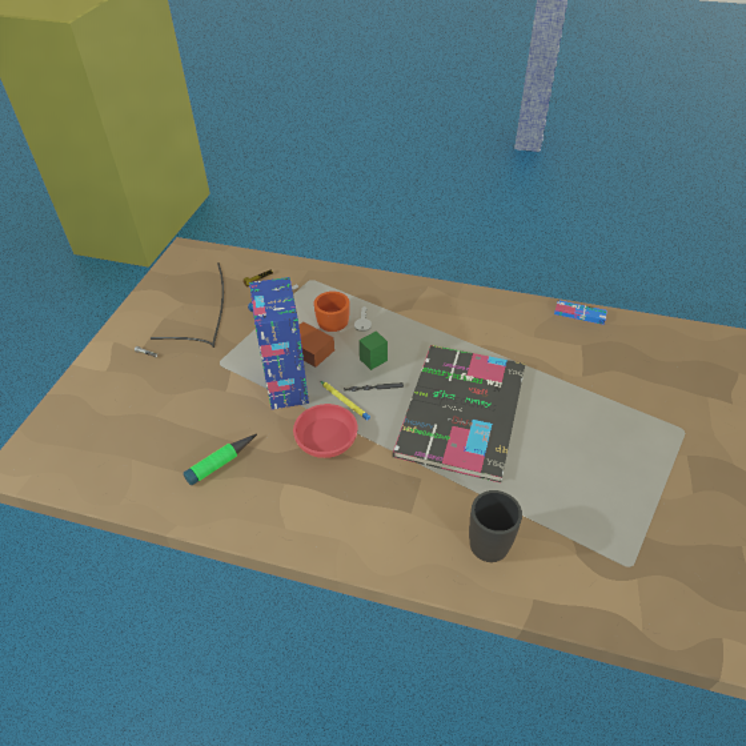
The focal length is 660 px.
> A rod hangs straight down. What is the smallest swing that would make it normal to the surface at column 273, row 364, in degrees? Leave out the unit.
90
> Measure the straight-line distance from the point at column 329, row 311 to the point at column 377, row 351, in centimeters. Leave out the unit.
13
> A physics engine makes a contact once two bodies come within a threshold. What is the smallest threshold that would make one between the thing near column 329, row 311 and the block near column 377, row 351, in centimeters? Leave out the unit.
6
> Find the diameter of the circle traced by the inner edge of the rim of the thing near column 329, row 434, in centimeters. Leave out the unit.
7
